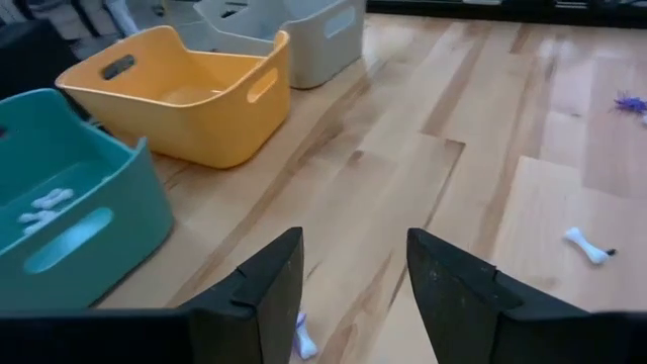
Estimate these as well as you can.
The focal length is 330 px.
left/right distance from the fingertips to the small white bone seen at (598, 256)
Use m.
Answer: right 0.155 metres
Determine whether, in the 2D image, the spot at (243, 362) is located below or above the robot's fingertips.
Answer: below
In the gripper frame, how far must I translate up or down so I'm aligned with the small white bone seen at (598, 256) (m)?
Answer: down 0.053 metres
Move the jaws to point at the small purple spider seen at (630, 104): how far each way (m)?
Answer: right 0.264 metres / up 0.024 metres
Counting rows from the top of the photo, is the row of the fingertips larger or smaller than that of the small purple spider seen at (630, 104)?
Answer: larger
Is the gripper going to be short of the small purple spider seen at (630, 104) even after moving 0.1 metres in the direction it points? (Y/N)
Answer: Y
